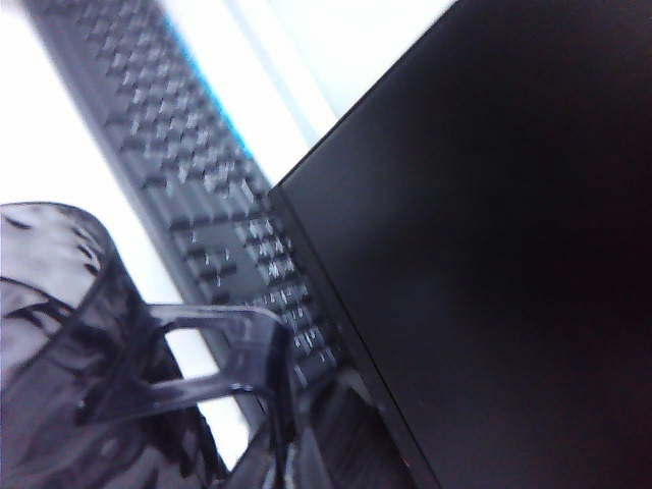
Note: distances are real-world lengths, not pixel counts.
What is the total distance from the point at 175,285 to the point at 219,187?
0.091 metres

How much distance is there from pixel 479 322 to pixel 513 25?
5.64 inches

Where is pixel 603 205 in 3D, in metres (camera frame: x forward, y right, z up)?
(0.199, 0.116, 0.016)

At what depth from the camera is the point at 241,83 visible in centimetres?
44.8

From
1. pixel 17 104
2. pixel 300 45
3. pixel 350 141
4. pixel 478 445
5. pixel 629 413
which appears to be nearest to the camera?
pixel 629 413

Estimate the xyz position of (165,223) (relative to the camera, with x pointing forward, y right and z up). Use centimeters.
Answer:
(32.7, -11.7, 1.4)

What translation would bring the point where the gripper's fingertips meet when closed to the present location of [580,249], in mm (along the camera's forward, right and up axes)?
(111, 119, 34)

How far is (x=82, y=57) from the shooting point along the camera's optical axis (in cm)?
36.2

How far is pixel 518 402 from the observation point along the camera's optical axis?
9.14 inches

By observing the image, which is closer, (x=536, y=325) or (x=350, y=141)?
(x=536, y=325)

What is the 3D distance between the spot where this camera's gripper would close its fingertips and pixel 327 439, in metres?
0.242

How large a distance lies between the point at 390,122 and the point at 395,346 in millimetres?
130

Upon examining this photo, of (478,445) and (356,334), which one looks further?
(356,334)

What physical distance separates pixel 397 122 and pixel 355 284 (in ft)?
0.328

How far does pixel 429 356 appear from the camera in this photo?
260mm

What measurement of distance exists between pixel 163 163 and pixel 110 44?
0.415 feet

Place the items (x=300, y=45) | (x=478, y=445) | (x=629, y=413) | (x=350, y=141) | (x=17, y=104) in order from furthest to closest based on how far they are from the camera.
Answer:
1. (x=300, y=45)
2. (x=17, y=104)
3. (x=350, y=141)
4. (x=478, y=445)
5. (x=629, y=413)

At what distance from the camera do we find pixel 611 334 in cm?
20.3

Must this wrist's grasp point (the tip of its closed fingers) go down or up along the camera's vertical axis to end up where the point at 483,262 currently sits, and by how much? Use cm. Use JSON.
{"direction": "up", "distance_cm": 2.7}

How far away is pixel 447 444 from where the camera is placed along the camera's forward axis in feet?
0.852

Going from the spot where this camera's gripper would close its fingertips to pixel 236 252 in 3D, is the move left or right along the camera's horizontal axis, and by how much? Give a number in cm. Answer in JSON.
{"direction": "left", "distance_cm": 6.4}

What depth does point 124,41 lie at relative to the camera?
40.7cm

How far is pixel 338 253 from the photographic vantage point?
0.293 metres

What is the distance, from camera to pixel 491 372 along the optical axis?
0.784ft

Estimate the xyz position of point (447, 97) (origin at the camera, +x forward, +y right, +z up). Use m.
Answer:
(0.237, 0.059, 0.074)

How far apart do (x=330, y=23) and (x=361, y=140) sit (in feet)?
0.597

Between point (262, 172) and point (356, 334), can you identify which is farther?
point (262, 172)
